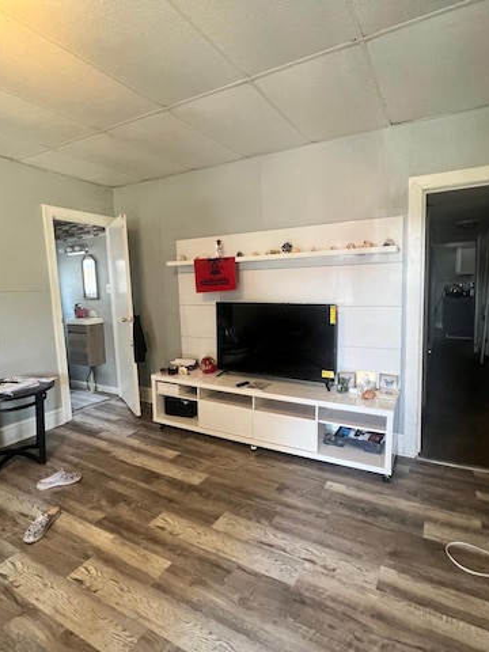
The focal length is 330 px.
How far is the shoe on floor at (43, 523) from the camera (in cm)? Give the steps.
Opposite edges: (55, 507), (26, 543)
Physical span ≈ 26.6 cm
Span in pixels = √((55 - 26)² + (543 - 507)²) = 46 px
Distance from the camera = focal length · physical span / span in pixels = 330 · 26.6 / 46 = 190.8 cm
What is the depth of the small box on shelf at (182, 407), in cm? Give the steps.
Opposite edges: (163, 405), (197, 409)
Physical span ≈ 32.7 cm
Span in pixels = √((197 - 163)² + (409 - 405)²) = 34 px
Distance from the camera = focal length · physical span / span in pixels = 330 · 32.7 / 34 = 317.4 cm
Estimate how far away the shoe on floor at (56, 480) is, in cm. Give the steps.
Opposite edges: (35, 484), (82, 475)
Physical span ≈ 33.2 cm
Span in pixels = √((82 - 35)² + (484 - 475)²) = 48 px
Distance from the camera = focal length · physical span / span in pixels = 330 · 33.2 / 48 = 228.3 cm
